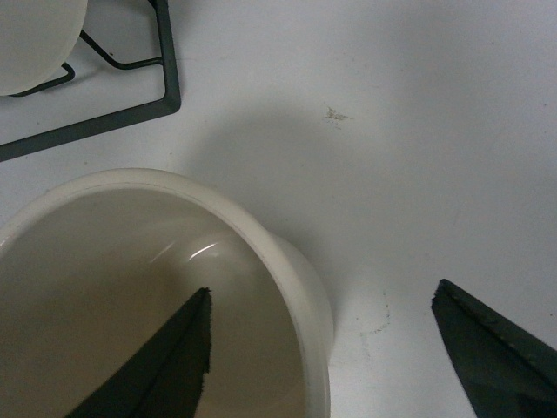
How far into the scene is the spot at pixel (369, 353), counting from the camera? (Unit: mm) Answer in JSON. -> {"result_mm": 146}
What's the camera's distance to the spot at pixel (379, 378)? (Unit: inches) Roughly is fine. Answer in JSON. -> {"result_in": 6}
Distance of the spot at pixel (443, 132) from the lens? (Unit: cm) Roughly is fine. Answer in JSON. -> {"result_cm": 15}
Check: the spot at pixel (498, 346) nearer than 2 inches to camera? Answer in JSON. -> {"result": false}
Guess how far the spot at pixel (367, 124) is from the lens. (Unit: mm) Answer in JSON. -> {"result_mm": 161}
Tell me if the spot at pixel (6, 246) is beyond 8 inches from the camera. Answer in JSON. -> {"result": false}
